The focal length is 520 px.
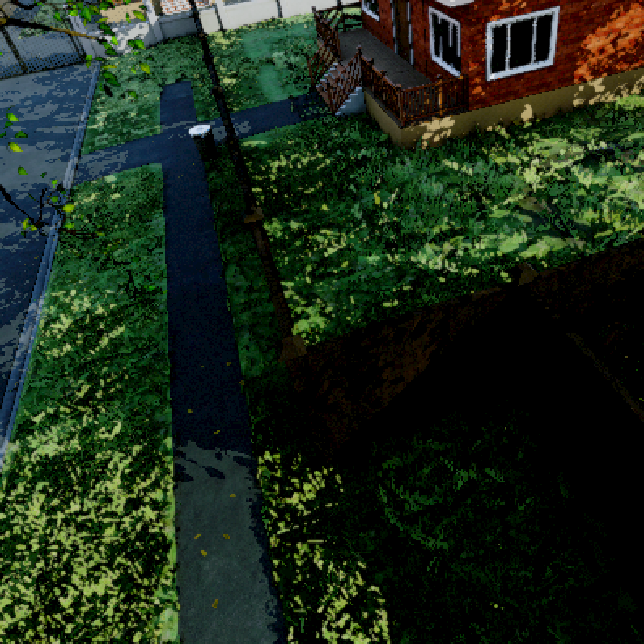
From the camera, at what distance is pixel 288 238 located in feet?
39.8

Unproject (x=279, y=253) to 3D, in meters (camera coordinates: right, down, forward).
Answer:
(-0.89, -1.58, 11.88)

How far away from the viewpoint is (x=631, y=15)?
1281 cm

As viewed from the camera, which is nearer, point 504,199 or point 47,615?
point 47,615

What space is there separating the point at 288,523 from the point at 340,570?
1135mm

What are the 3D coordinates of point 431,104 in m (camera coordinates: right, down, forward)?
(2.97, -5.82, 13.39)

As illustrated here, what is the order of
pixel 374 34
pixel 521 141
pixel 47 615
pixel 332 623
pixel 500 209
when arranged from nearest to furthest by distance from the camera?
pixel 332 623, pixel 47 615, pixel 500 209, pixel 521 141, pixel 374 34

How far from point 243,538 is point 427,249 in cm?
658

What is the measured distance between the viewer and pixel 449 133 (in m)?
14.0

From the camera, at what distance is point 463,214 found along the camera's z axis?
11.6 meters

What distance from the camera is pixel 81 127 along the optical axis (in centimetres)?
2051

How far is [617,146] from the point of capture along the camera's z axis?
12.5 m

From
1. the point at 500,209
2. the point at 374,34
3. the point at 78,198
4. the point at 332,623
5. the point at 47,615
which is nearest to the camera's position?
the point at 332,623

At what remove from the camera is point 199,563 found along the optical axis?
7190 mm

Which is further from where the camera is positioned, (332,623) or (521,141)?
(521,141)

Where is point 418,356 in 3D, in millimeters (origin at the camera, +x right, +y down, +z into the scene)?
(1287, 443, 6653)

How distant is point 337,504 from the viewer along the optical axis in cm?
725

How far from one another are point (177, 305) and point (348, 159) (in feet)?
21.2

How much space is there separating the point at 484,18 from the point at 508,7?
2.19ft

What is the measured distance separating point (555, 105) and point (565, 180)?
3.71m

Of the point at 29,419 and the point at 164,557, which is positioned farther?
the point at 29,419

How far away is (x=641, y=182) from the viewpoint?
11.2 metres

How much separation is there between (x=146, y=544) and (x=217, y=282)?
5.64m
